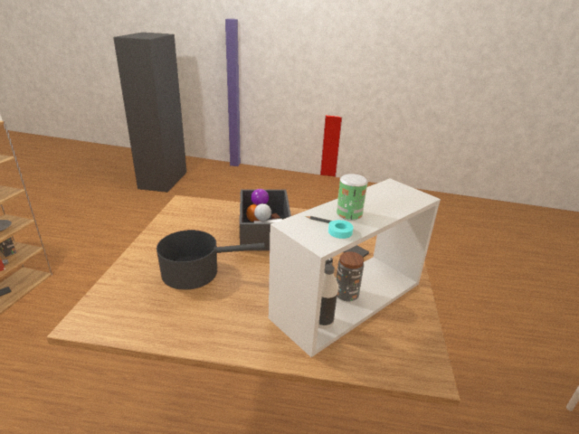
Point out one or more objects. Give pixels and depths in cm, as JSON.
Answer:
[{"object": "pot", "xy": [190, 250], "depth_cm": 147.9}, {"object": "ball", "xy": [260, 197], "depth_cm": 166.5}, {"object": "jar", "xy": [349, 276], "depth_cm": 123.1}]

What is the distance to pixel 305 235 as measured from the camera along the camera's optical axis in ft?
3.35

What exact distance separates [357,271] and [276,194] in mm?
652

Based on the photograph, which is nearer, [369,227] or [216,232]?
[369,227]

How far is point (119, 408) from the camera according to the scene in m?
1.91

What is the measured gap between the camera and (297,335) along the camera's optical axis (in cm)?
112.8

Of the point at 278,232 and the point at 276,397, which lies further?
the point at 276,397

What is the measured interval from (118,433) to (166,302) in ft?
3.15

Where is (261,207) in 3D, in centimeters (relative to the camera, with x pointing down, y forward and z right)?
(-3.8, 159.7, -11.0)

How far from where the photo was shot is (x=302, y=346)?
44.19 inches

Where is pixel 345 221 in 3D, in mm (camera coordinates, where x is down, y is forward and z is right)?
(13, 1054, 147)

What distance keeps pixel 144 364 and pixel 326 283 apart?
4.849 ft

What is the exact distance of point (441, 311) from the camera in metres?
2.59

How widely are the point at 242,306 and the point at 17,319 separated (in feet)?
6.13

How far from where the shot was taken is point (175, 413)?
1.90 m

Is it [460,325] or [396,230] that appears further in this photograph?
[460,325]

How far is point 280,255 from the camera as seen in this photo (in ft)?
3.52

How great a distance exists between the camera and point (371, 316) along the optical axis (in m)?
1.25
